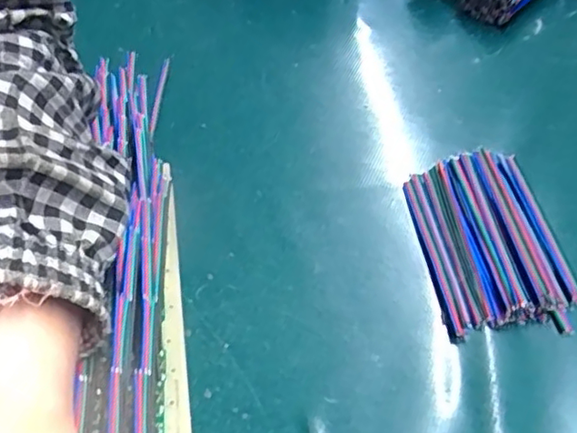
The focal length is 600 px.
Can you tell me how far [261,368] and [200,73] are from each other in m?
0.22

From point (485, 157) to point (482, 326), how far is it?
3.72 inches

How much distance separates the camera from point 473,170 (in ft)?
1.05

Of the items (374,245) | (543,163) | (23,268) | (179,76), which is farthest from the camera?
(179,76)

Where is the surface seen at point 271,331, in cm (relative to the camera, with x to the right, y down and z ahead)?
(-0.8, 5.4, 28.0)

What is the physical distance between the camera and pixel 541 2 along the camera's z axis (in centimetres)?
43.1

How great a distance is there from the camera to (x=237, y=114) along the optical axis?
0.38 meters

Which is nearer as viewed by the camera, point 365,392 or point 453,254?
point 365,392

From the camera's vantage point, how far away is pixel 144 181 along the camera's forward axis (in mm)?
312

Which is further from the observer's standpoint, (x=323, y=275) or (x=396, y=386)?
(x=323, y=275)

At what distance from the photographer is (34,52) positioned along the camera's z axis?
27.3 cm

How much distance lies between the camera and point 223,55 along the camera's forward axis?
1.368 ft

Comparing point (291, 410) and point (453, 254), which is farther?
point (453, 254)

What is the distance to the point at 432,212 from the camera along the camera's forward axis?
1.024ft

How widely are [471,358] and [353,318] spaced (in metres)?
0.06

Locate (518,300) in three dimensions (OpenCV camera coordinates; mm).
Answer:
(104, 38, 272)

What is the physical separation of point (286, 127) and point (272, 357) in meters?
0.15

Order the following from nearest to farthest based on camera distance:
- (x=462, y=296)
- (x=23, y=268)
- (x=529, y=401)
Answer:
1. (x=23, y=268)
2. (x=529, y=401)
3. (x=462, y=296)

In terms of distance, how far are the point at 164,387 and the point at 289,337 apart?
6.4 cm

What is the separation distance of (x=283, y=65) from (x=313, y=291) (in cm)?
17.9

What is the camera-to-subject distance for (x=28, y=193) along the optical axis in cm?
22.6

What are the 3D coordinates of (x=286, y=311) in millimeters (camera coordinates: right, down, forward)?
(-1, 45, 287)

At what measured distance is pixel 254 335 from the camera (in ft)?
0.91
